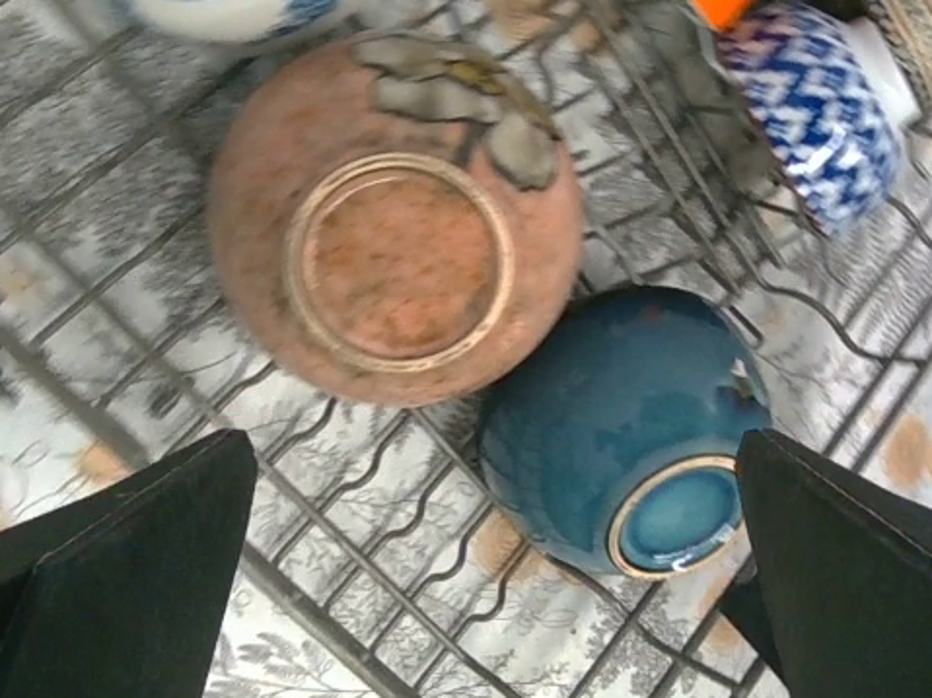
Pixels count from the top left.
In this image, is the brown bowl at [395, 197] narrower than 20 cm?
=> Yep.
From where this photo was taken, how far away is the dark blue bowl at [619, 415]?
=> About 31.2 cm from the camera.
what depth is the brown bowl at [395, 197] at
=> Roughly 24.0 cm.
